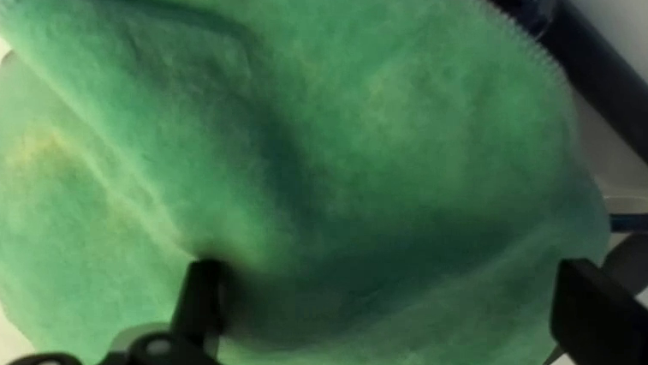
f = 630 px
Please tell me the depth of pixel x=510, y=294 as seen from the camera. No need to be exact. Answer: 18 cm
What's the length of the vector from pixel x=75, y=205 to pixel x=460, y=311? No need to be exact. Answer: 11 cm
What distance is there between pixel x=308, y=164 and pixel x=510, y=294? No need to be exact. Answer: 7 cm
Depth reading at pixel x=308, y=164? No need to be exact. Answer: 16 cm
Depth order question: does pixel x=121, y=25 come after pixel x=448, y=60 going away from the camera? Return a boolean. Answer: false
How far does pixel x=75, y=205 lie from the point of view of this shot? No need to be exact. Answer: 16 cm
